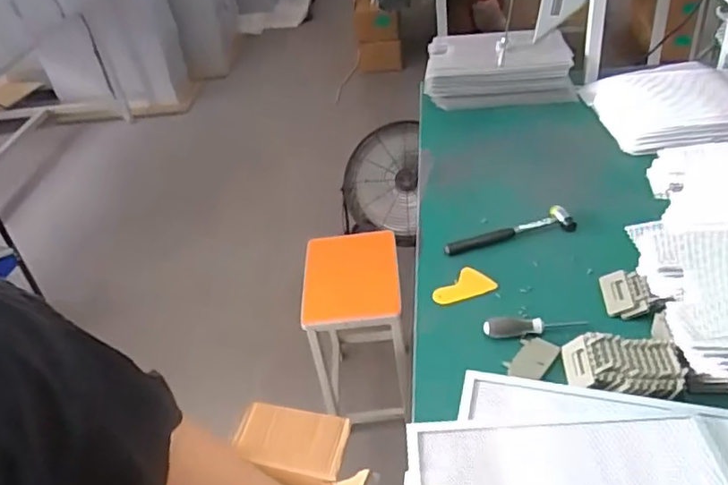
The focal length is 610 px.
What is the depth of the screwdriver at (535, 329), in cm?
92.6
